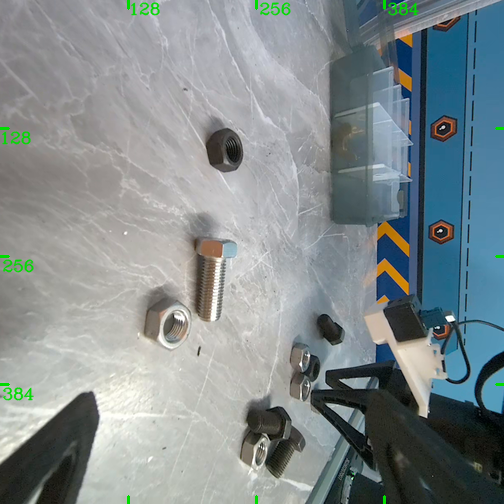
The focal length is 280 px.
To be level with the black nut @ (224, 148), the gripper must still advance 13.0 centimetres.
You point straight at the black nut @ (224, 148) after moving 0.4 centimetres to the left and 5.9 centimetres up.
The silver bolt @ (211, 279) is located 9.2 centimetres from the end effector's fingertips.
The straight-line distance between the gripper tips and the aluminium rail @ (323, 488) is 41.3 centimetres.
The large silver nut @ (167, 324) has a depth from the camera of 16.0 centimetres.
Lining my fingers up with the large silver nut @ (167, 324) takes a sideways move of 3.6 centimetres to the left.
